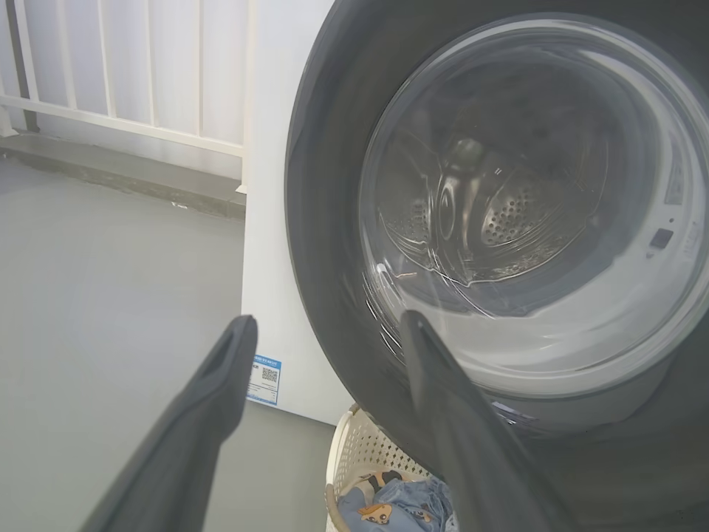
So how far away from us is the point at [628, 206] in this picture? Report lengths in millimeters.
Its depth is about 399 millimeters.

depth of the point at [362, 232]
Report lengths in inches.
Looks like 17.6 inches.

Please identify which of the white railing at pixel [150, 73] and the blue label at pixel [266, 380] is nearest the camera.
Closer: the blue label

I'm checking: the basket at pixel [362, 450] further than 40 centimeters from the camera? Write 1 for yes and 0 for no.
1

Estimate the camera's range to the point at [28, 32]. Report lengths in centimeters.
108.2 centimeters, roughly.

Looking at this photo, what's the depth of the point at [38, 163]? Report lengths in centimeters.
Close to 124.8 centimeters.

